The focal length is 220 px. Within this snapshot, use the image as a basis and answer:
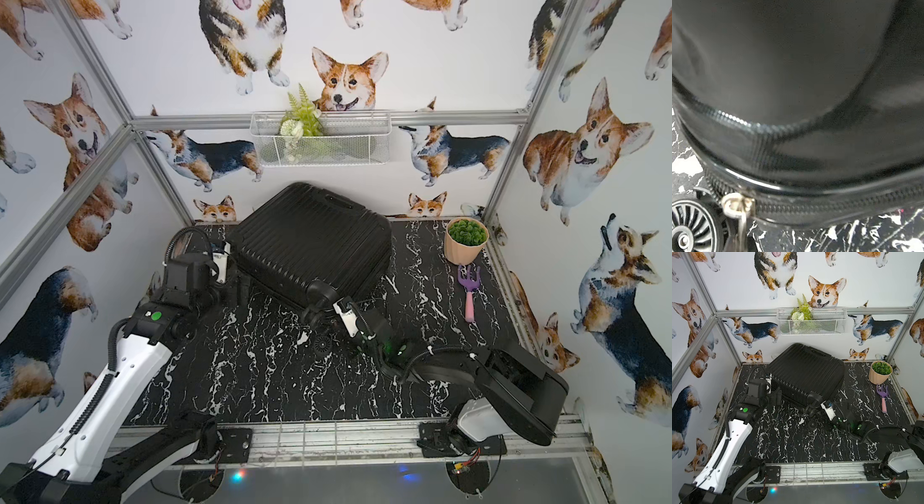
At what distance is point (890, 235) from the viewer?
0.18 m

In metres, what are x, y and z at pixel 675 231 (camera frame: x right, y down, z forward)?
(-0.099, 0.081, 0.157)

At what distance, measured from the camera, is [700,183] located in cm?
18.9

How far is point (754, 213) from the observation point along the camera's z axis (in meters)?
0.10

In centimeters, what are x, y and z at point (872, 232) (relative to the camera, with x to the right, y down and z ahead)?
(5.2, 7.5, 18.1)

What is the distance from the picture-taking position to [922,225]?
0.616 ft

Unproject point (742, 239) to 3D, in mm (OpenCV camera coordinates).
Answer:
(-22, 41, 80)

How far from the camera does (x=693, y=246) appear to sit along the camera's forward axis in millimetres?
153

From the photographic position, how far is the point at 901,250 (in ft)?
0.58

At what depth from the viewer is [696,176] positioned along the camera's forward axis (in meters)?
0.19

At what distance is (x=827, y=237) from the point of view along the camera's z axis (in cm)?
17.6

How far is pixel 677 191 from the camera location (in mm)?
183
